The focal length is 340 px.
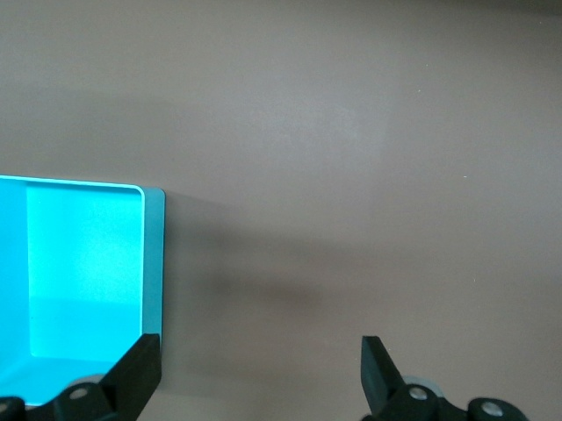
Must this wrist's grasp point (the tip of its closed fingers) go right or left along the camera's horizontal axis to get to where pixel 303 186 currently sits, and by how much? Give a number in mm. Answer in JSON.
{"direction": "right", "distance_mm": 41}

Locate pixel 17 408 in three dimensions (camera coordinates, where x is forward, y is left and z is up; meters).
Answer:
(0.096, 0.076, -0.055)

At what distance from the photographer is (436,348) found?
572mm

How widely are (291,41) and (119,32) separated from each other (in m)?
0.26

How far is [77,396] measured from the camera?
0.10m

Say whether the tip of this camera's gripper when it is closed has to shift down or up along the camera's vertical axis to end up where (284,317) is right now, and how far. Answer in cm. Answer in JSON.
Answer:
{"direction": "down", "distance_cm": 10.9}

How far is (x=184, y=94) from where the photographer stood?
525 mm

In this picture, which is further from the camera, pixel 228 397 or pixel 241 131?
pixel 228 397

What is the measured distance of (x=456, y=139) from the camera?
0.53 m

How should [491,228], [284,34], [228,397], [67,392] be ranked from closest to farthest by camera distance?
1. [67,392]
2. [284,34]
3. [491,228]
4. [228,397]

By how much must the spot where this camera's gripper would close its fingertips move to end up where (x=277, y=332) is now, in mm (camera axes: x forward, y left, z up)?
(407, 1, -137)

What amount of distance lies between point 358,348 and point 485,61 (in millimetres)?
499

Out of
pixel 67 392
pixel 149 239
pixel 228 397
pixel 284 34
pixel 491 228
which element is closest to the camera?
pixel 67 392

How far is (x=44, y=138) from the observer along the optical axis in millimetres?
534

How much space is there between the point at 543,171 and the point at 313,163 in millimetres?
368

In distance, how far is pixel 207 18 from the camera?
1.678 feet

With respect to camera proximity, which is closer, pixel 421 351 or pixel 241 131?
pixel 241 131

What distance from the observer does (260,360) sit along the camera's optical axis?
577mm

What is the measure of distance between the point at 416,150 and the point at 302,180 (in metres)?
0.18

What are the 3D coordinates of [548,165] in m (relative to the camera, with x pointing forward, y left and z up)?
(0.535, -0.420, 0.078)

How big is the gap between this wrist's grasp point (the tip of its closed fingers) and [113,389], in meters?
0.07

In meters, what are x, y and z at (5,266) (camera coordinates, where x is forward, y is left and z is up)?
(0.512, 0.422, -0.079)

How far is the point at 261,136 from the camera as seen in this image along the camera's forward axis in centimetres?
53.2

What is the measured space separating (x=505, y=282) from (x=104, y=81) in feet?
2.37

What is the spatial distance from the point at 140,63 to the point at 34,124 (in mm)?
195

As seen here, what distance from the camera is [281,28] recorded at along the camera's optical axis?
51.3 centimetres

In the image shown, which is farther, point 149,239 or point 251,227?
point 251,227
